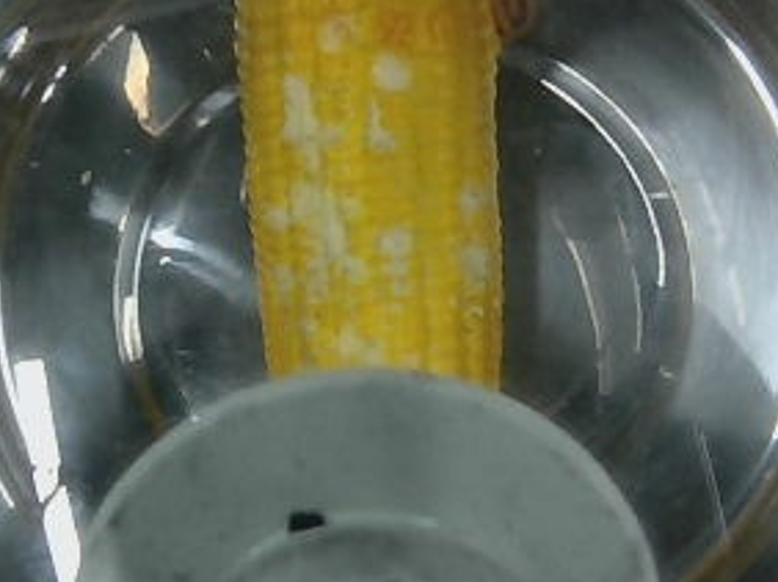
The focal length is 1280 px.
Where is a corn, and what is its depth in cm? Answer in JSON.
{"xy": [368, 45], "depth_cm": 23.0}
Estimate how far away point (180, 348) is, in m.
0.309
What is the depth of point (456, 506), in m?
0.151
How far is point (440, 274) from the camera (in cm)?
24.4
